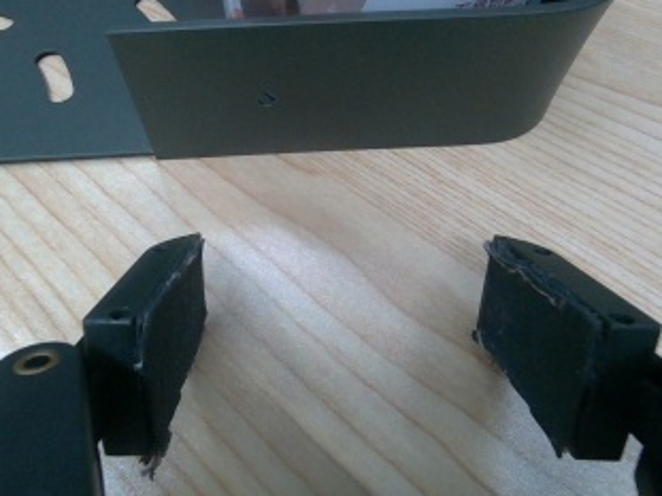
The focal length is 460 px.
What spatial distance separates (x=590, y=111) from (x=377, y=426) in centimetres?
11.5

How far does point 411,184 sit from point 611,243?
0.052 metres

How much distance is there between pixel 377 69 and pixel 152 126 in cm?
5.8

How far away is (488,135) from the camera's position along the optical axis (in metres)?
0.134

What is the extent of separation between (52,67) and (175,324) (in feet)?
0.396

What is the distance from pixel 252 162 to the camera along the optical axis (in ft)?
0.422

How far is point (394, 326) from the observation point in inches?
4.24

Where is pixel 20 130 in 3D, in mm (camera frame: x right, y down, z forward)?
(-91, -34, 128)

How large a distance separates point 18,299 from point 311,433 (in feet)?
0.249

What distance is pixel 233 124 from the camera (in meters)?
0.119

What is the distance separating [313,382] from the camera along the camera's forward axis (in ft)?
0.329

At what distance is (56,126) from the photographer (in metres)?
0.130

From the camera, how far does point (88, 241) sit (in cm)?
11.3

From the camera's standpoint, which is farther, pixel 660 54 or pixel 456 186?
pixel 660 54

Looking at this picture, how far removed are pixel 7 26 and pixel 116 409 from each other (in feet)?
0.520

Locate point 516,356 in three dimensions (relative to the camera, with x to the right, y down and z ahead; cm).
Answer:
(3.2, 1.9, 8.3)

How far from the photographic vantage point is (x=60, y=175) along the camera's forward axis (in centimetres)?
12.3

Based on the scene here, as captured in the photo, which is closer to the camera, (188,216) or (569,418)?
(569,418)

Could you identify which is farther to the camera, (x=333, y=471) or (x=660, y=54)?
(x=660, y=54)

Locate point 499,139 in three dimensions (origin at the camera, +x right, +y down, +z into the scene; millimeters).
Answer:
(48, -31, 137)

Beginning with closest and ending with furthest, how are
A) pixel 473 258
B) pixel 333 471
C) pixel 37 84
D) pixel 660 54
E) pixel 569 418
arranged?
1. pixel 569 418
2. pixel 333 471
3. pixel 473 258
4. pixel 37 84
5. pixel 660 54

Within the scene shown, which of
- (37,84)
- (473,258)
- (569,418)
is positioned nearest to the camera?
(569,418)

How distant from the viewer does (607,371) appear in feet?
0.210
